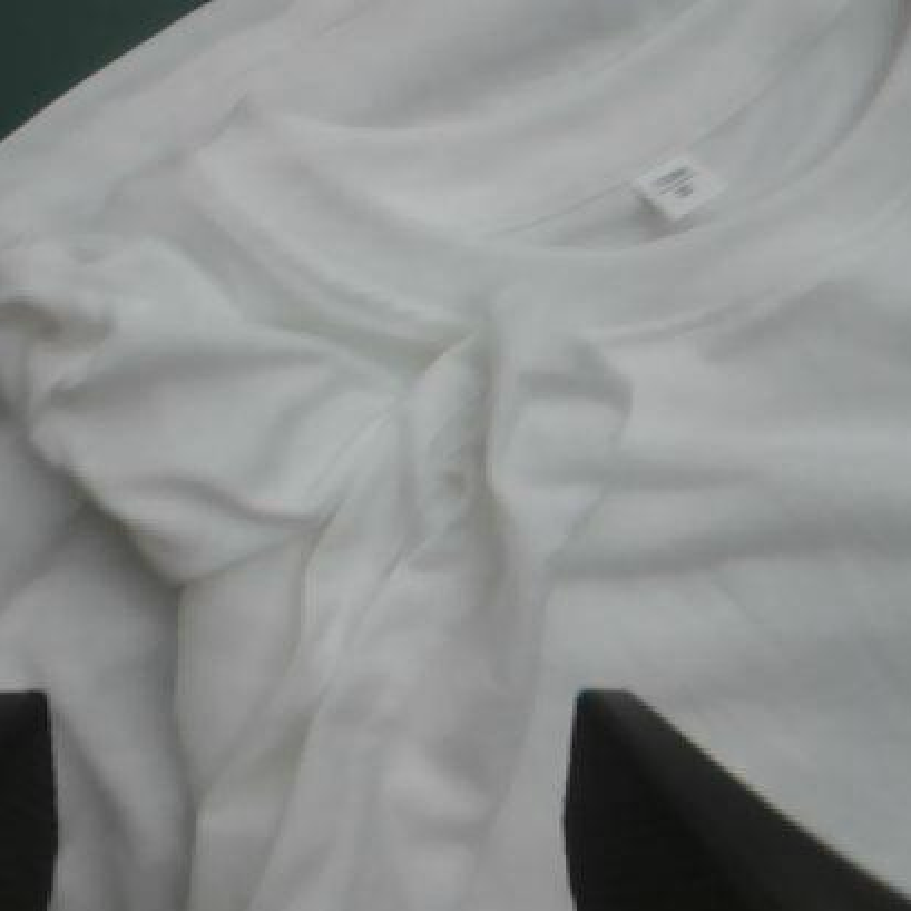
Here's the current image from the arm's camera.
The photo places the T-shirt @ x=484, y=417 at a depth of twenty-three centimetres.
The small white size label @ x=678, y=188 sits twenty-five centimetres from the camera.
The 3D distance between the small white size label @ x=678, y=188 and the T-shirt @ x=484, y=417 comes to seven centimetres.
